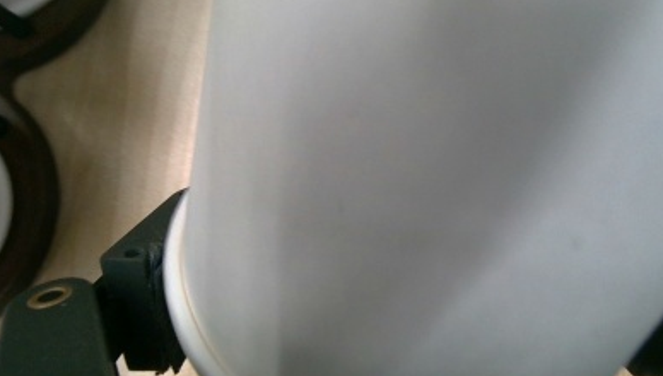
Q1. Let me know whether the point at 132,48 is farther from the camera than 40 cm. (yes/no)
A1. no

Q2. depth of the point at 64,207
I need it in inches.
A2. Its depth is about 6 in.

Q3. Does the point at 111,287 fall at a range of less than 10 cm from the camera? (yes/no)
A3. yes

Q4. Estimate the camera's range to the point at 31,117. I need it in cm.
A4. Somewhere near 14 cm.

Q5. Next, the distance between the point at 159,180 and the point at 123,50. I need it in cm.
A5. About 6 cm apart.

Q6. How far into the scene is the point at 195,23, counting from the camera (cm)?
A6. Looks like 16 cm.

